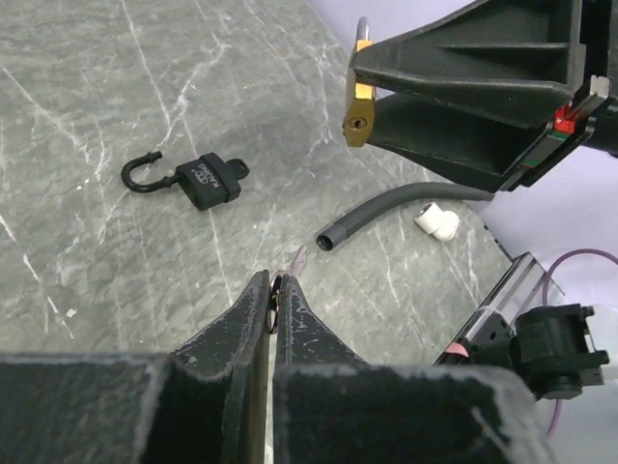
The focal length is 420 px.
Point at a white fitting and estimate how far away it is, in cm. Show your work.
Pixel: (435, 220)
Edges: (420, 212), (456, 231)
Size in pixels = √((456 - 420)² + (231 - 212)²) = 41 px
Physical size ≈ 6.1 cm
Depth = focal length · physical size / size in pixels = 420 · 6.1 / 41 = 62.5 cm
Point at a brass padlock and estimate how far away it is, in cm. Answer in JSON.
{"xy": [357, 106], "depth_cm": 17.7}
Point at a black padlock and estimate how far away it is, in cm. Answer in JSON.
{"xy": [201, 181], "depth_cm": 42.8}
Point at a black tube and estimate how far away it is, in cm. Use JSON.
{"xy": [389, 205], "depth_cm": 57.0}
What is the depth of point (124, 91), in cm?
46.8
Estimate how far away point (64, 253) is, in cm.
35.7
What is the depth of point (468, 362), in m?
0.507
